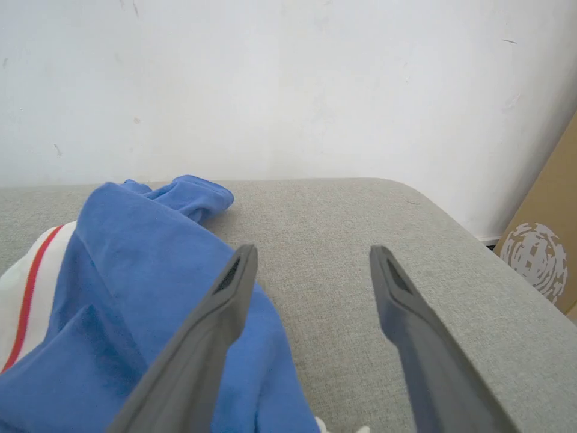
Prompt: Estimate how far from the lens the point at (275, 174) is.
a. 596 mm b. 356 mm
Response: a. 596 mm

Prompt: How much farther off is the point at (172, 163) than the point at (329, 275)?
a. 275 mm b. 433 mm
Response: a. 275 mm

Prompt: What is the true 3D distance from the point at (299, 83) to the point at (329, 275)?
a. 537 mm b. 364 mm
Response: b. 364 mm

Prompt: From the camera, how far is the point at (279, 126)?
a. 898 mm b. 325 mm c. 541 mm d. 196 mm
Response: c. 541 mm

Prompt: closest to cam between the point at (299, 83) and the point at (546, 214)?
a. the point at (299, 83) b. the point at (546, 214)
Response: a. the point at (299, 83)

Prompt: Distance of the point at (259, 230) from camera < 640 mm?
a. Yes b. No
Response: a. Yes

